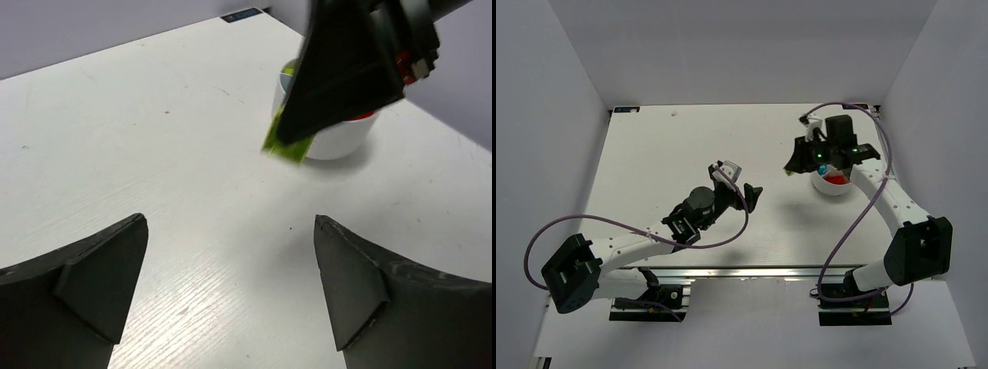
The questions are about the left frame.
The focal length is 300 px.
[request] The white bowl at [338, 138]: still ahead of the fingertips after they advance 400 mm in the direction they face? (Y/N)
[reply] N
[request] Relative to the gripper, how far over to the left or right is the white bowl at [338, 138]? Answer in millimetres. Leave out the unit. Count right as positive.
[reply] 133
